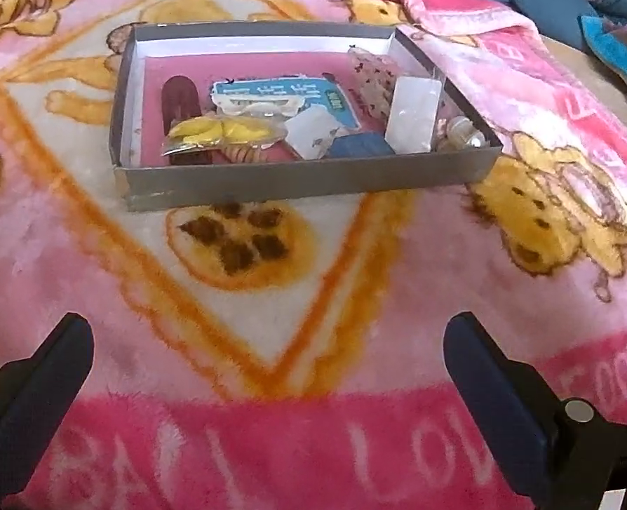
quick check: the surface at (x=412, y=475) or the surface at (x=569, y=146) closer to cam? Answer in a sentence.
Between the surface at (x=412, y=475) and the surface at (x=569, y=146), the one more in the foreground is the surface at (x=412, y=475).

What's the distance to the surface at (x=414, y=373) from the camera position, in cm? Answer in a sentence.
The surface at (x=414, y=373) sits 23.6 cm from the camera.

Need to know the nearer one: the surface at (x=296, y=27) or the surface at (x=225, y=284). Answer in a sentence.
Between the surface at (x=225, y=284) and the surface at (x=296, y=27), the nearer to the camera turns out to be the surface at (x=225, y=284).

